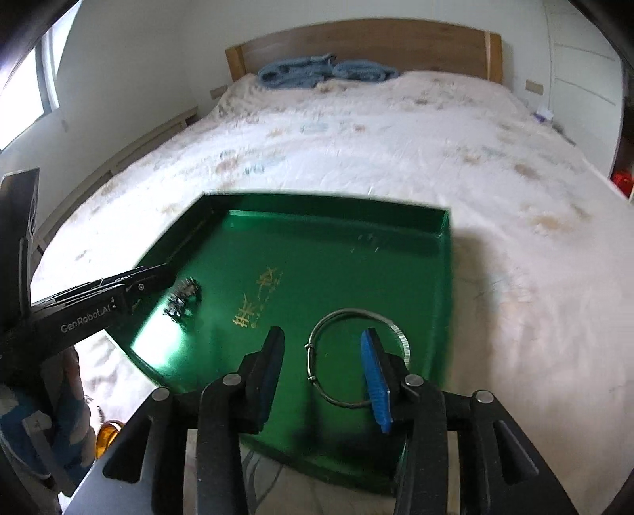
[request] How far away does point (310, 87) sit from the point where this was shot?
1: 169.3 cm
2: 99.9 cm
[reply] 2
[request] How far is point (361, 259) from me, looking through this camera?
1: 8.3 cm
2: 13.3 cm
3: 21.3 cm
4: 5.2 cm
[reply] 3
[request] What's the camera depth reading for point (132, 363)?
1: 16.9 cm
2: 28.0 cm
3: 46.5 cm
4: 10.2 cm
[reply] 1
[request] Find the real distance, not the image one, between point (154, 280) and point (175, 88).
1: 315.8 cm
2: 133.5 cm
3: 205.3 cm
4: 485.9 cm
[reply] 3
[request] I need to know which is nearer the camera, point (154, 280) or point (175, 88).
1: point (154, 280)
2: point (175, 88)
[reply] 1
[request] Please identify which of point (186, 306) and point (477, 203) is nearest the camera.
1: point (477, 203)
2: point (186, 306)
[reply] 2
